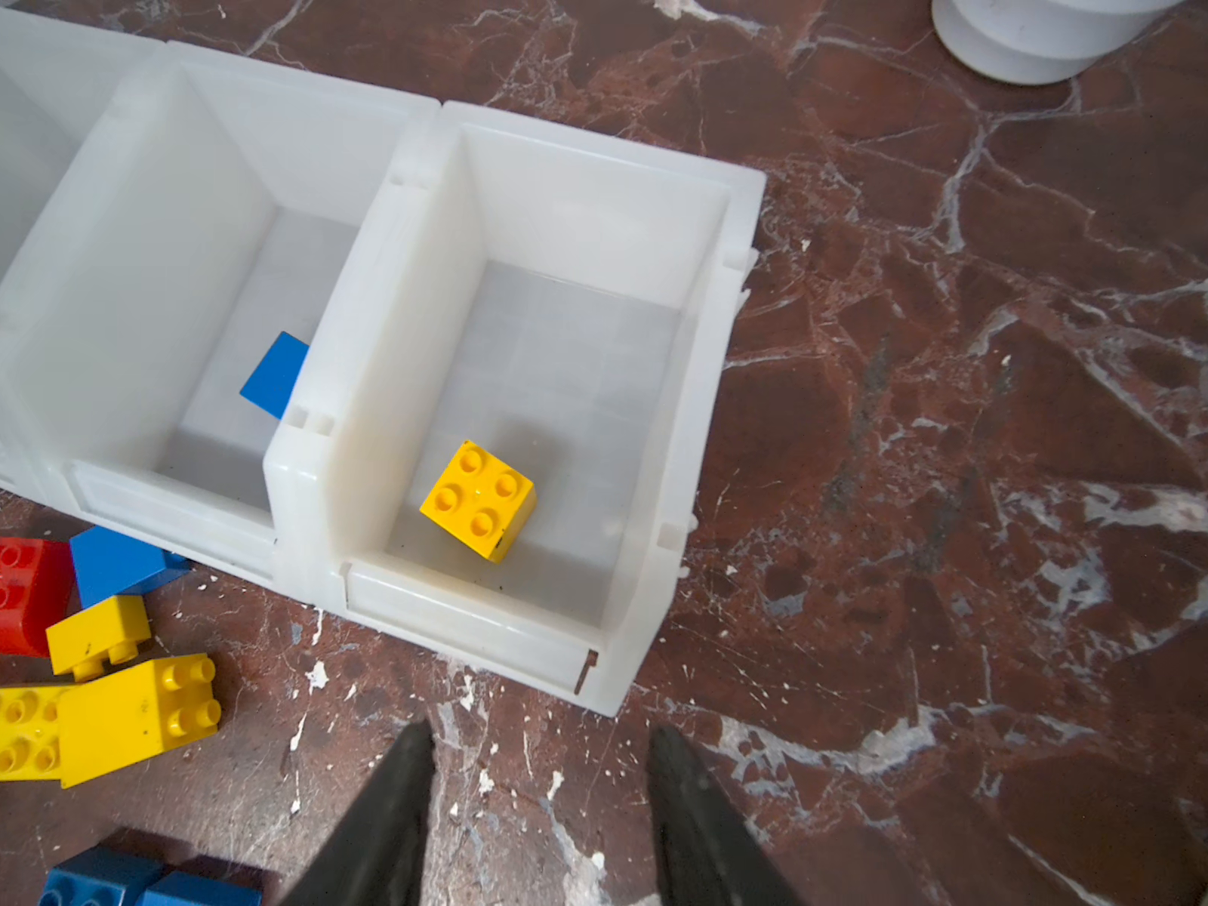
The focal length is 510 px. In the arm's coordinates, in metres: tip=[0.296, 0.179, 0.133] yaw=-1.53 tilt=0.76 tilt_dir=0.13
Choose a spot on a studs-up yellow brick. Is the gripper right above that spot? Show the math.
Studs-up yellow brick: at (479, 504)
Where the gripper would land: (549, 685)
Gap right in the image ≈ -0.025 m
Gap up in the image ≈ 0.060 m
Image right, in the arm's axes = (cos(yaw), sin(yaw)) = (cos(-1.53), sin(-1.53)) = (0.041, -0.999)
Image up, in the arm's axes = (-sin(yaw), cos(yaw)) = (0.999, 0.041)
Move = gap right · image right + gap up · image up = -0.025 · (0.041, -0.999) + 0.060 · (0.999, 0.041) = (0.059, 0.027) m
New position = tip + move = (0.296, 0.179) + (0.059, 0.027) = (0.355, 0.206) m
Length of the move = √(0.059² + 0.027²) = 0.065 m
Lined up (within 0.02 m)? 0.065 ≥ 0.02, so no
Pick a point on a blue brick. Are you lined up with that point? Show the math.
Blue brick: at (267, 388)
Where the gripper would land: (549, 685)
Gap right in the image ≈ -0.118 m
Gap up in the image ≈ 0.110 m
Image right, in the arm's axes = (cos(yaw), sin(yaw)) = (cos(-1.53), sin(-1.53)) = (0.041, -0.999)
Image up, in the arm's axes = (-sin(yaw), cos(yaw)) = (0.999, 0.041)
Move = gap right · image right + gap up · image up = -0.118 · (0.041, -0.999) + 0.110 · (0.999, 0.041) = (0.105, 0.122) m
New position = tip + move = (0.296, 0.179) + (0.105, 0.122) = (0.401, 0.301) m
Length of the move = √(0.105² + 0.122²) = 0.161 m
Lined up (within 0.02 m)? 0.161 ≥ 0.02, so no
